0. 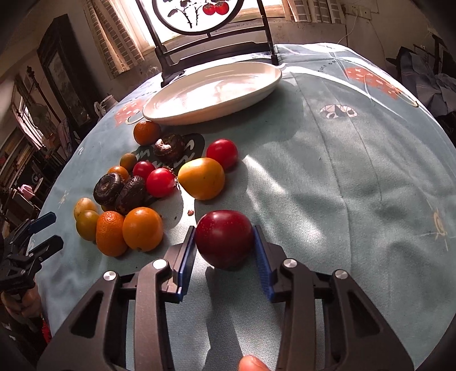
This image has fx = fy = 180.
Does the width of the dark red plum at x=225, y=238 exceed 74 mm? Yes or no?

no

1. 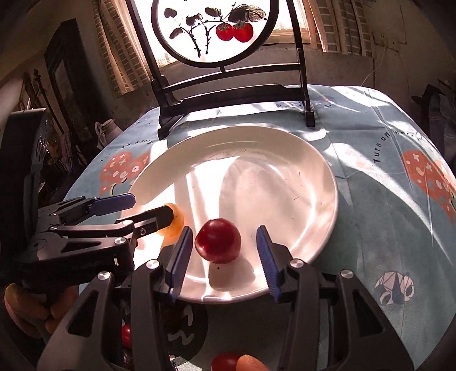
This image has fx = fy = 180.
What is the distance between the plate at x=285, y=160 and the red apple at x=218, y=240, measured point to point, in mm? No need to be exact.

153

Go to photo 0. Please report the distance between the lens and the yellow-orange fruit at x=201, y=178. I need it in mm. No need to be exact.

142

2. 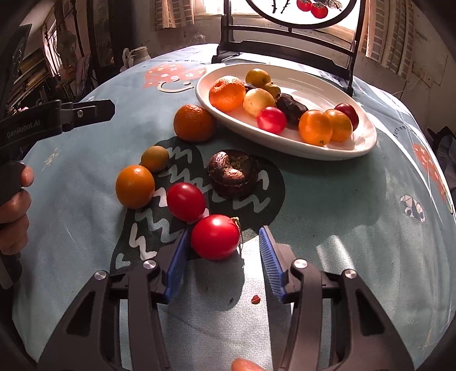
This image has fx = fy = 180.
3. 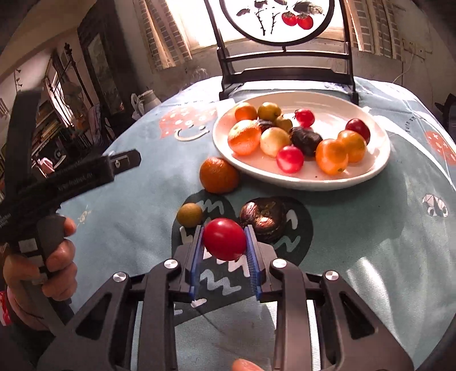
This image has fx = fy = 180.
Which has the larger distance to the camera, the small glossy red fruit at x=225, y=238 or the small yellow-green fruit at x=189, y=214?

small yellow-green fruit

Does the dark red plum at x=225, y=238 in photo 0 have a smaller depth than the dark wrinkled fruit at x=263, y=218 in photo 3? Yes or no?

yes

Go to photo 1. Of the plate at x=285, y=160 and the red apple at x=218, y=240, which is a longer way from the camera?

plate

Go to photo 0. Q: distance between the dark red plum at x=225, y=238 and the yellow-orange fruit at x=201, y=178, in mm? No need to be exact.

59

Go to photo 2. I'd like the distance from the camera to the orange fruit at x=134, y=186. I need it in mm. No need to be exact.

123

